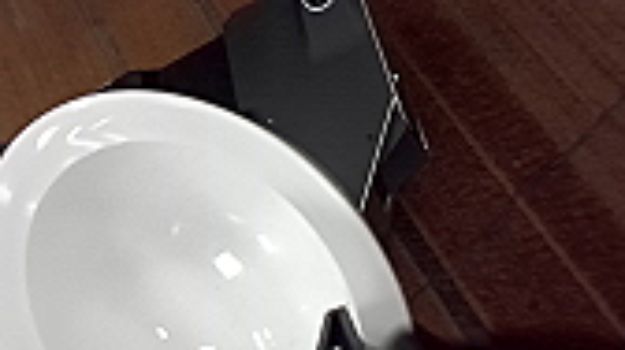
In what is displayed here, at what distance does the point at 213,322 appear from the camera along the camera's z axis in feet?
0.559

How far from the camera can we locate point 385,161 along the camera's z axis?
42.6 cm

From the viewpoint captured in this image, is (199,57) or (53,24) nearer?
(199,57)

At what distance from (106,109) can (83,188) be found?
40mm

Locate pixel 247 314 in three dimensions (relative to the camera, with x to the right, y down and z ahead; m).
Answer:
(-0.033, 0.072, 0.173)

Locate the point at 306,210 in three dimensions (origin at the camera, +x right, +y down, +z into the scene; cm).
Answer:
(-0.2, 1.6, 15.2)

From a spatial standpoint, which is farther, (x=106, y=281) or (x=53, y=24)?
(x=53, y=24)

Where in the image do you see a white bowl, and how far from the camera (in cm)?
(176,232), 17.4 cm

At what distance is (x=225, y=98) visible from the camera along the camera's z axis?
529 millimetres

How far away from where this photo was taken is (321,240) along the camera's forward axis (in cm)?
15.3

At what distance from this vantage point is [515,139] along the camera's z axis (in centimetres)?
66.2

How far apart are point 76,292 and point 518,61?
2.558ft

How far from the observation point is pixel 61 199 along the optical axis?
0.516 ft

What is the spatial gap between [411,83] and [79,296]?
70.2 cm

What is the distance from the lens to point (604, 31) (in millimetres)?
625

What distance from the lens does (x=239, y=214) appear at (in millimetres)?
172

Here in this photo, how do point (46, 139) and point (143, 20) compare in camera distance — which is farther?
point (143, 20)

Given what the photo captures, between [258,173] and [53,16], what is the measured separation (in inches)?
54.50
